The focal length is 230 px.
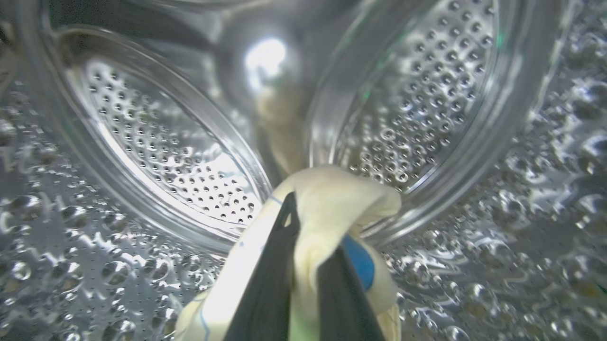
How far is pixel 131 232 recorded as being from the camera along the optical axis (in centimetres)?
24.7

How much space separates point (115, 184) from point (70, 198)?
42mm

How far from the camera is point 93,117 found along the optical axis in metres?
0.23

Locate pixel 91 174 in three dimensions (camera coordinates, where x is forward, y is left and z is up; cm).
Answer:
(23.5, 22.0, -0.8)

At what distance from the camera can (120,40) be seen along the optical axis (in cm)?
21.7

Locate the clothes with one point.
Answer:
(341, 199)

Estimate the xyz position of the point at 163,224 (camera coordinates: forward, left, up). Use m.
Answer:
(0.271, 0.163, -0.068)

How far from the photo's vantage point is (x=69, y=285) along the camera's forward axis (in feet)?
0.61

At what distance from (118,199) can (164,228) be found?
58 millimetres

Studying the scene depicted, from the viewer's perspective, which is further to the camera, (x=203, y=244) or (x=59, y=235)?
(x=203, y=244)

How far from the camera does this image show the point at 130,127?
0.25m

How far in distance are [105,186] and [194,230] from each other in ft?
0.35

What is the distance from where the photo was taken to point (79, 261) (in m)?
0.20

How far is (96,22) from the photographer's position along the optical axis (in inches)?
8.10

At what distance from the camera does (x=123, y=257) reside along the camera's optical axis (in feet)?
0.75

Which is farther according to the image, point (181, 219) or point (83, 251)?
point (181, 219)

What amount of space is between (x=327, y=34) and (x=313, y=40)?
0.047 feet
